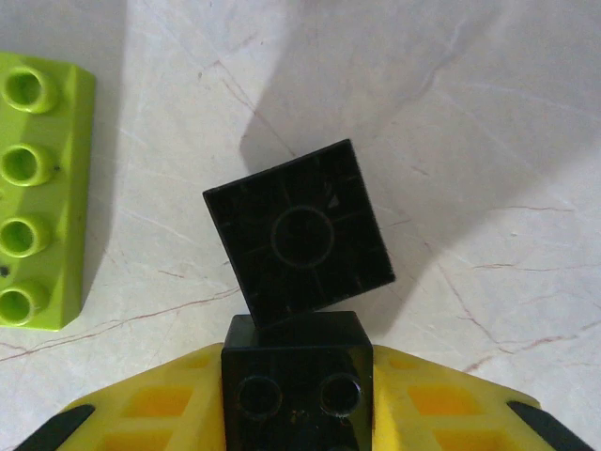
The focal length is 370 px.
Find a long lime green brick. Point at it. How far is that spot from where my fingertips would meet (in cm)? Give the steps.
Where the fingertips would meet: at (298, 366), depth ≈ 9.3 cm
Long lime green brick: at (47, 96), depth ≈ 7.8 cm
Ahead = object depth − fingertip depth = 7.8 − 9.3 = -1.5 cm
Right of the fingertips ≈ -5.4 cm
Down from the fingertips ≈ -6.3 cm
Total distance = √(ahead² + right² + down²) = √((-1.5)² + (-5.4)² + (-6.3)²) = 8.4 cm
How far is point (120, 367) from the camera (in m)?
0.102
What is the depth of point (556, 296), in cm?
10.8
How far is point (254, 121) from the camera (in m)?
0.095
